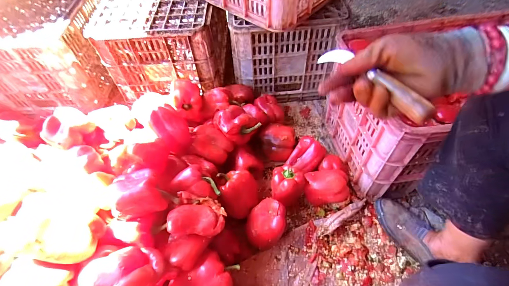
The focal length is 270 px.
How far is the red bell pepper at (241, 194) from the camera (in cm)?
66.7
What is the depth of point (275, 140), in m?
0.76
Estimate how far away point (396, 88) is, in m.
0.34
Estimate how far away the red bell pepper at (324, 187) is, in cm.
69.0
